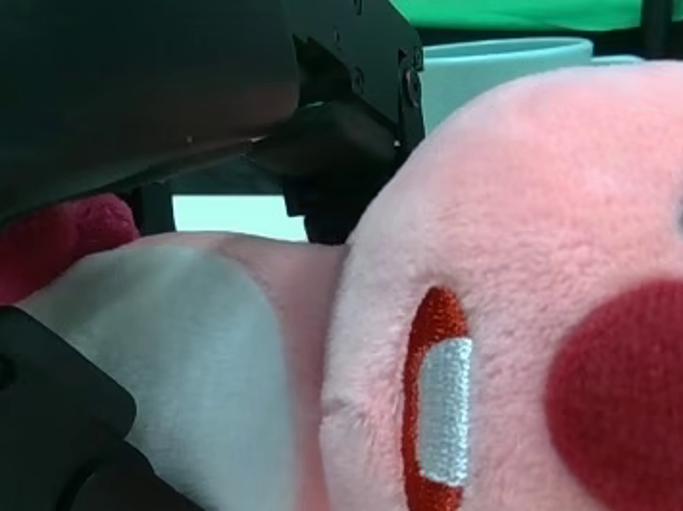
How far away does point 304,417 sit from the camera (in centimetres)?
9.6

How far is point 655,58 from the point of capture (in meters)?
0.733

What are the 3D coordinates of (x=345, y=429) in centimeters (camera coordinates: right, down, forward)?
(0.0, 1.8, 7.7)

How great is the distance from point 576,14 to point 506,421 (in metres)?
0.770

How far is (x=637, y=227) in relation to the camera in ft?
0.223

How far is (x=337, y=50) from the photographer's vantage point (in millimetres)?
120

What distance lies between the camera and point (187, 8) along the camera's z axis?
0.254 feet

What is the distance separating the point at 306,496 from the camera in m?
0.095

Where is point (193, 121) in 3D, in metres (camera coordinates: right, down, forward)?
(-0.015, -0.014, 0.079)

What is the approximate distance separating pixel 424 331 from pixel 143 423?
44 mm

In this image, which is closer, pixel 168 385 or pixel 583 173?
pixel 583 173

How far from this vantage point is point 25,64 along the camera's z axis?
2.51 inches

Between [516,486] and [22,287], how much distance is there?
0.084 meters

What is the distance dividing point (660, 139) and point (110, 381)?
6.9cm

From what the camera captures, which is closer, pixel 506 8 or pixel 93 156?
pixel 93 156

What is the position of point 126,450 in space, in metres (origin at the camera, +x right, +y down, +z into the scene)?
(-0.027, 0.025, 0.094)

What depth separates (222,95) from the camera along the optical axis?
0.081 meters

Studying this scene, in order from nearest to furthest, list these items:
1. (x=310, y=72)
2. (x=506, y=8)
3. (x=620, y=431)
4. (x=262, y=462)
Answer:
(x=620, y=431)
(x=262, y=462)
(x=310, y=72)
(x=506, y=8)

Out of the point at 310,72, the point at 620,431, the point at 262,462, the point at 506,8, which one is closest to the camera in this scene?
the point at 620,431

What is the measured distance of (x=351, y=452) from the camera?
3.02 inches

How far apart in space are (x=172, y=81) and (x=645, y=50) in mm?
744

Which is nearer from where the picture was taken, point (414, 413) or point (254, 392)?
point (414, 413)
